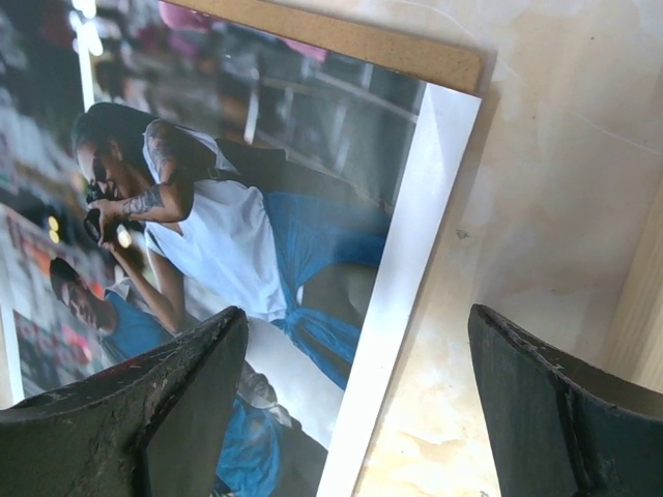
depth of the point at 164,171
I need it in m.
Roughly 0.207 meters

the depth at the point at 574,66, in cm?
Roughly 11.0 centimeters

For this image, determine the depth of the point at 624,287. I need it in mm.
Roughly 119 millimeters

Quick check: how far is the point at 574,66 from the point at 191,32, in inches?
Roughly 5.4 inches

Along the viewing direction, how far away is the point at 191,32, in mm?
Roughly 174 millimeters

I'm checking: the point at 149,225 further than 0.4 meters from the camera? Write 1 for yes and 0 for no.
0

